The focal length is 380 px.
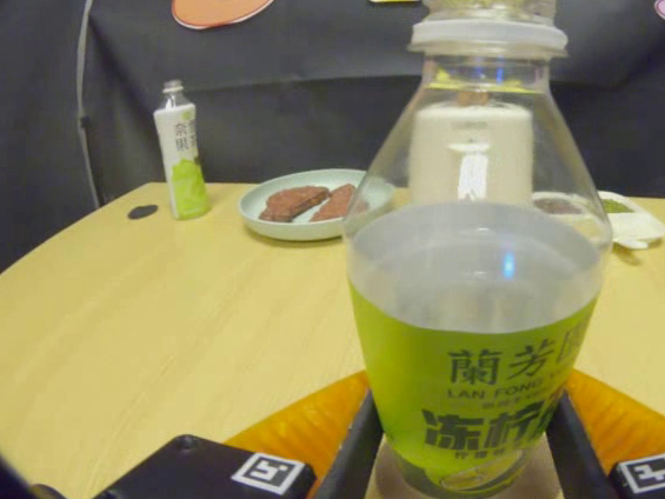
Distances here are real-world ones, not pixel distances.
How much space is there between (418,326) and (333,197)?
17.44 inches

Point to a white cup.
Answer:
(470, 148)

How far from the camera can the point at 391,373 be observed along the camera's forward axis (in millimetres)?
90

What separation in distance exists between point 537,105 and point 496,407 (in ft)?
0.27

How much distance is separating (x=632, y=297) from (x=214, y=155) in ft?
2.44

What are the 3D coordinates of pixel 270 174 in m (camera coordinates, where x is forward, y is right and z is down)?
(0.713, -0.126, -0.157)

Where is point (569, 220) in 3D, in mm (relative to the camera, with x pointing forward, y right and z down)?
(66, 48, -6)

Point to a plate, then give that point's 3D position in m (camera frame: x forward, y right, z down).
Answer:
[271,221], at (0.413, -0.069, -0.033)

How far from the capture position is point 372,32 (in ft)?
1.79

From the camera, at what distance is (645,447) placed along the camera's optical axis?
0.06m

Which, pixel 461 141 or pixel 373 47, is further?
pixel 373 47

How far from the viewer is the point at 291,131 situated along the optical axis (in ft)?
2.17

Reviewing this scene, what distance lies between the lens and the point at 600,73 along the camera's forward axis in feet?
1.49

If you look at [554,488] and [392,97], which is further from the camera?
[392,97]

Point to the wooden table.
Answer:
(153, 345)

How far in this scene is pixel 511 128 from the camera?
0.223ft

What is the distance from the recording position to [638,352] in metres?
0.19

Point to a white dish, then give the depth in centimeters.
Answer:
(637, 230), 31.1 centimeters

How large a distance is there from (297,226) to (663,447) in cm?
37.5

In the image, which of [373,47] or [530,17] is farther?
[373,47]

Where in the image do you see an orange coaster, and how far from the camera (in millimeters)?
[300, 431], 107 millimeters

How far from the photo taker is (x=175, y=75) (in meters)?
0.66
